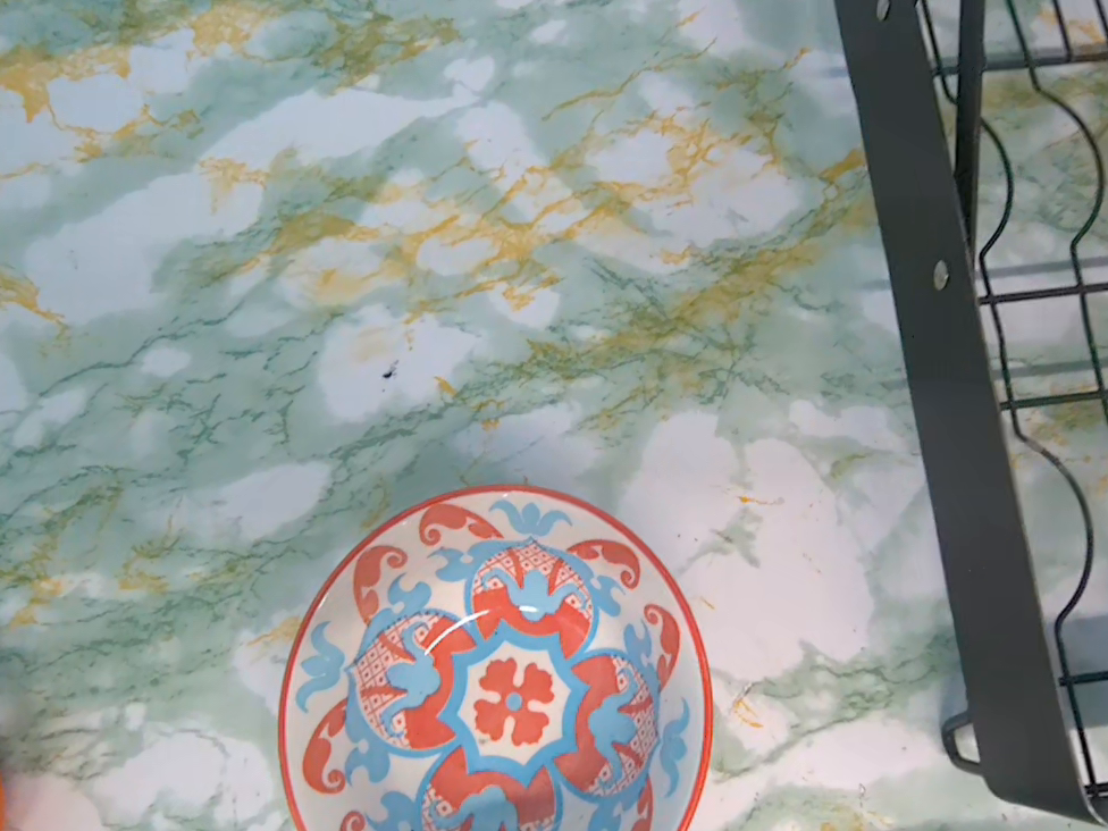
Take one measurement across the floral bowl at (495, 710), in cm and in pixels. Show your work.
Physical span ≈ 12.4 cm
Edges: (280, 724), (711, 724)
Span in pixels = 711 − 280 = 431 px
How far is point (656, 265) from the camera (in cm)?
30.4
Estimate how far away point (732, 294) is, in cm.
30.2
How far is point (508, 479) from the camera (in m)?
0.288
